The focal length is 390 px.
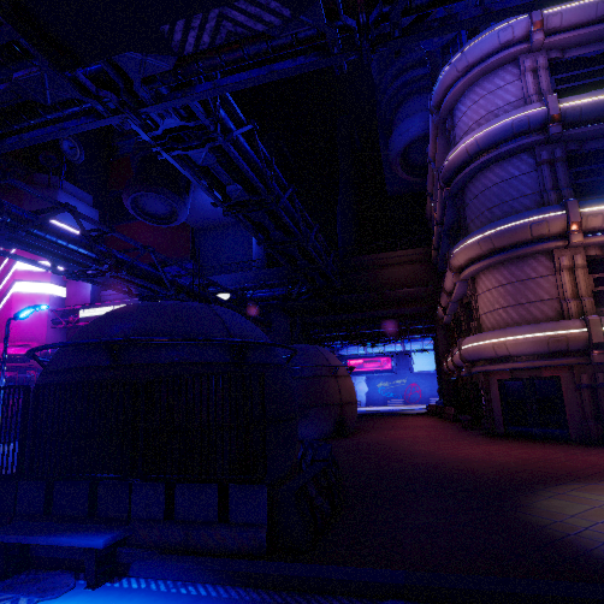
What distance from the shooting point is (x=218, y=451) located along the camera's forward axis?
876cm

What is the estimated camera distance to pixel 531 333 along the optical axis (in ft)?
48.9

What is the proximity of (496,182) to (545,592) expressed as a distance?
17260mm

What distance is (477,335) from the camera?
56.8 feet

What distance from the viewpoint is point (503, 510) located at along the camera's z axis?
7093 millimetres

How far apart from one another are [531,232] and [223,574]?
16.1 meters

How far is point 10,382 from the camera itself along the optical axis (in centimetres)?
3295

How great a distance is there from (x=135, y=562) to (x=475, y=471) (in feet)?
29.1

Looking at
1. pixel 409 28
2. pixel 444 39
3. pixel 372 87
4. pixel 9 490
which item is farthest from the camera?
pixel 372 87

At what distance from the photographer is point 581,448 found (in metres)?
13.1

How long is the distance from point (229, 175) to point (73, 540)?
14.0 m

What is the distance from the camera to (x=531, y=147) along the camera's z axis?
16.8m

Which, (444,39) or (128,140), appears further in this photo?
(128,140)

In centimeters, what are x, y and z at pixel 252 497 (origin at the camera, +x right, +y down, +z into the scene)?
(-79, 311, 599)

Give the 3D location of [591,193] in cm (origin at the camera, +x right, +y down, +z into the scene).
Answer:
(1218, -454, 1609)

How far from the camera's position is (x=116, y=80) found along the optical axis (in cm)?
765

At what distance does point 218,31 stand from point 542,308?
16087mm

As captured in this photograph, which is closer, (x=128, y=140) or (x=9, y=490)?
(x=9, y=490)

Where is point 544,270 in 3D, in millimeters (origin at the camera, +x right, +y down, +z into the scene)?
(10097, -1294, 15829)

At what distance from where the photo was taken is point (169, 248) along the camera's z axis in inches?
1999

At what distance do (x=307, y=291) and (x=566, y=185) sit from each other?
21.7 metres

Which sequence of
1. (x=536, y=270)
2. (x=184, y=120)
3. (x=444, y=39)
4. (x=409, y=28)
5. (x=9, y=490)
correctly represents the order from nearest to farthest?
1. (x=409, y=28)
2. (x=9, y=490)
3. (x=184, y=120)
4. (x=536, y=270)
5. (x=444, y=39)

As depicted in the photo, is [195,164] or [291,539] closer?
[291,539]
